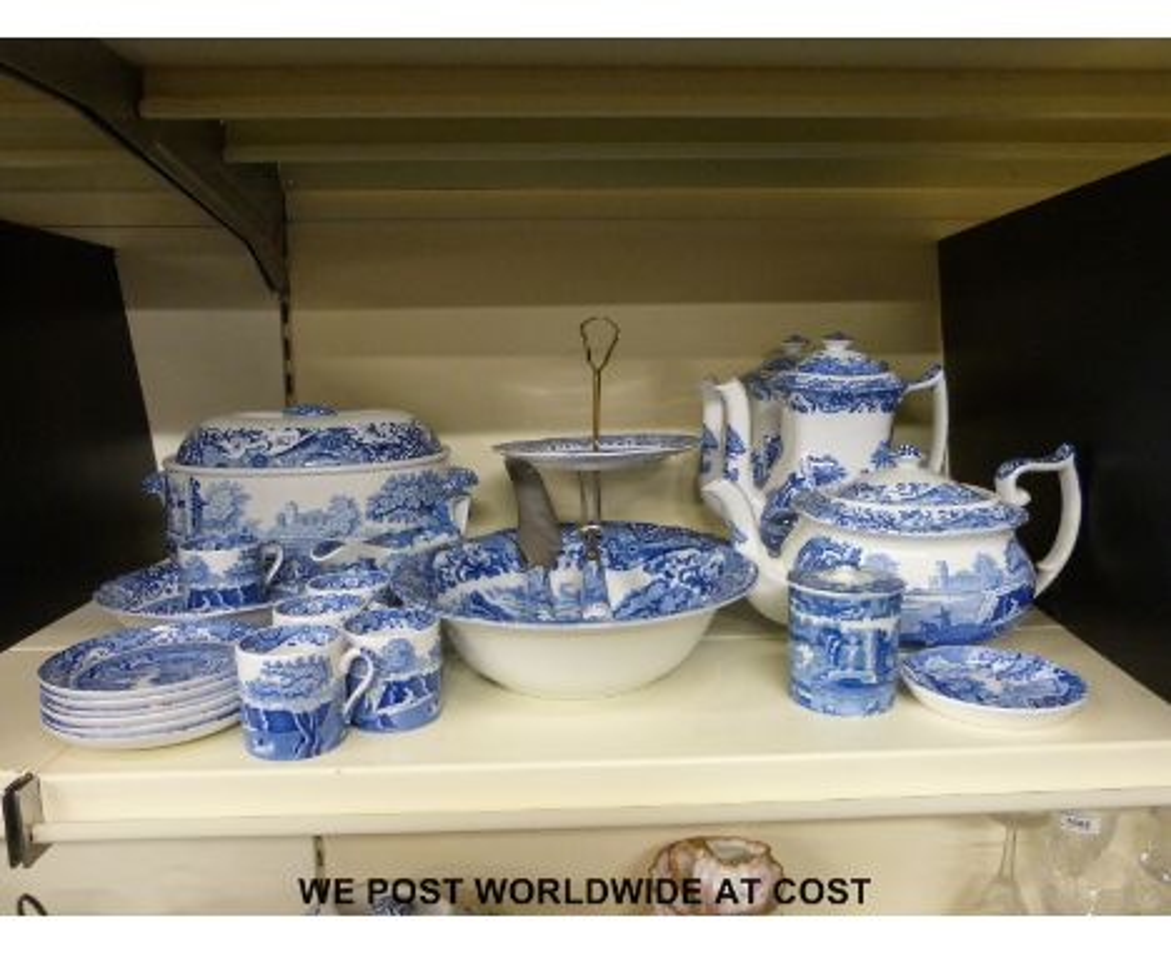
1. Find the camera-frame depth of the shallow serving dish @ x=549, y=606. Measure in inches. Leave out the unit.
36.6
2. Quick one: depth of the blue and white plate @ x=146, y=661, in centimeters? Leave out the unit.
86.4
